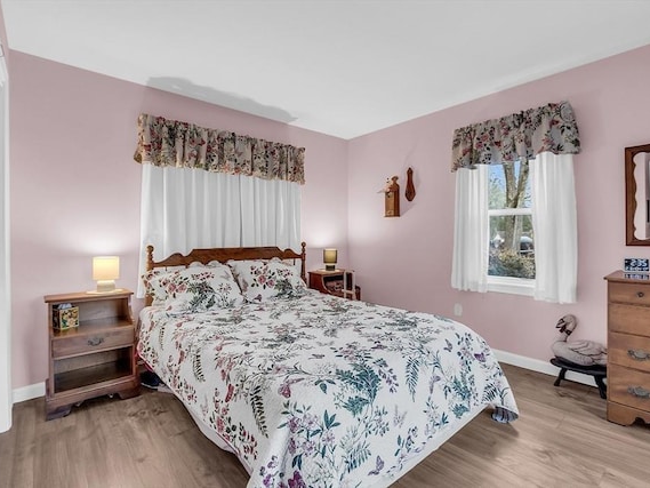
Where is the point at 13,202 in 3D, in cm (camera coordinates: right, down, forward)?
(-227, -30, 264)

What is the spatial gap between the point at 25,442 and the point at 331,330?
1.94 m

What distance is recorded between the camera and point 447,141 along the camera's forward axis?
3689mm

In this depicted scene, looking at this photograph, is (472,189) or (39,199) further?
(472,189)

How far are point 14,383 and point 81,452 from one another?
109 centimetres

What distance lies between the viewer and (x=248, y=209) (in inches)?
149

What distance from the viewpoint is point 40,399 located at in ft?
8.91

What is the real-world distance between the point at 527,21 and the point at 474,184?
4.84 ft

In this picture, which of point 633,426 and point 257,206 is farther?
point 257,206

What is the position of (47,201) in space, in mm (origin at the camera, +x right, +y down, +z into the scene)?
(-2123, -324, 2759)

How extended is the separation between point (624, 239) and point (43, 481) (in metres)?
3.94

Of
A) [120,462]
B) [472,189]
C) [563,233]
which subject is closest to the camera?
[120,462]

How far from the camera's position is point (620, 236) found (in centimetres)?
260

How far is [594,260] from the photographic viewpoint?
2733 mm

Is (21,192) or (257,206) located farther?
(257,206)

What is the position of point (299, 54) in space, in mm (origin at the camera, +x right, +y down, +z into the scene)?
(-186, -1419, 2641)

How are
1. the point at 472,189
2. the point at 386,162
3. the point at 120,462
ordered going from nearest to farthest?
the point at 120,462 < the point at 472,189 < the point at 386,162

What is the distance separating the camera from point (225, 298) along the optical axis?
298cm

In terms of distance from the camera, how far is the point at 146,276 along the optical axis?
10.2ft

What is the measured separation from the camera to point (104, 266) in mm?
2707

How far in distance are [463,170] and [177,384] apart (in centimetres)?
307

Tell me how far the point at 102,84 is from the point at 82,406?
2535 millimetres

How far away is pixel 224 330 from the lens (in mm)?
2222
